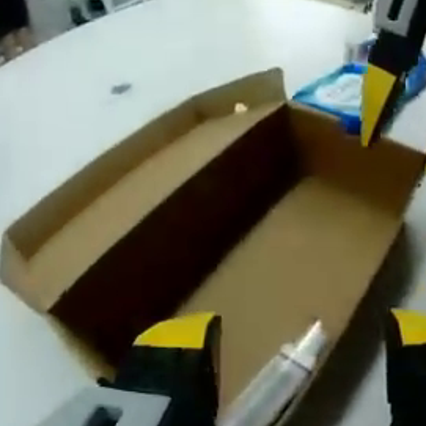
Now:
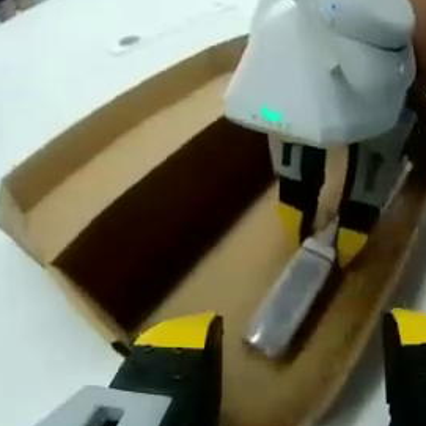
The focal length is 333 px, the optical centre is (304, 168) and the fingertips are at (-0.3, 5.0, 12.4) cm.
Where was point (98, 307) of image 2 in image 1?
[91, 351]
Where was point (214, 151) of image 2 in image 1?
[207, 190]
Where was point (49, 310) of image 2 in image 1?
[46, 354]
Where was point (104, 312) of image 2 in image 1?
[97, 354]
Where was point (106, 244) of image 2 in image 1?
[102, 287]
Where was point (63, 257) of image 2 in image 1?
[59, 304]
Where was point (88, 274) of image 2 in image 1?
[83, 319]
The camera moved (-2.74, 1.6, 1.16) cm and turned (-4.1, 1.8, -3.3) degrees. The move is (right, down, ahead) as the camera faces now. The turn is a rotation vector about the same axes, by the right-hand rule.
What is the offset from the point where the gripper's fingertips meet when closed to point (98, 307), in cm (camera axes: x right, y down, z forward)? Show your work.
Same point in image 1: (91, 351)
Lens distortion: too large to triangulate
Depth ≈ 16.1 cm
Right of the camera ≈ -12.6 cm
Down from the camera ≈ 8.4 cm
From the fingertips = (right, down, depth) − fingertips = (-12.6, 8.4, 16.1) − (-0.3, 5.0, 12.4) = (-12.3, 3.4, 3.7) cm
If I closed now, would that point be between the fingertips? no
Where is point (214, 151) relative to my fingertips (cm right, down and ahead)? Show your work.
Same point in image 1: (207, 190)
Lens distortion: too large to triangulate
Depth ≈ 24.2 cm
Right of the camera ≈ -6.7 cm
Down from the camera ≈ -1.3 cm
From the fingertips = (right, down, depth) − fingertips = (-6.7, -1.3, 24.2) − (-0.3, 5.0, 12.4) = (-6.4, -6.3, 11.8) cm
If I closed now, would that point be between the fingertips? no
